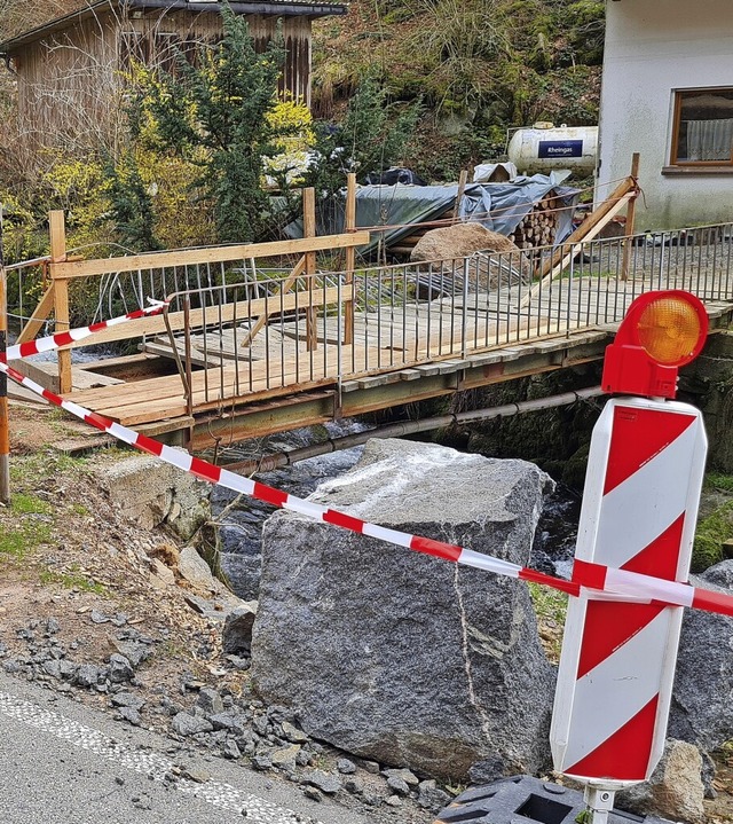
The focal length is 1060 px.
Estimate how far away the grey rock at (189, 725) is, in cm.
391.8
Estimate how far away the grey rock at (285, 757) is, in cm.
386.1
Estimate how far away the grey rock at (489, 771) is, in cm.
396.9
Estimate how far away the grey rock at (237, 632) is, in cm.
489.5
